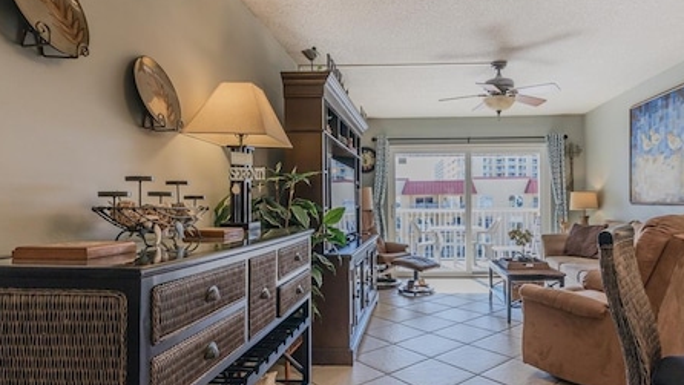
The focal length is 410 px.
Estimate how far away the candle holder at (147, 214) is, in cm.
127.3
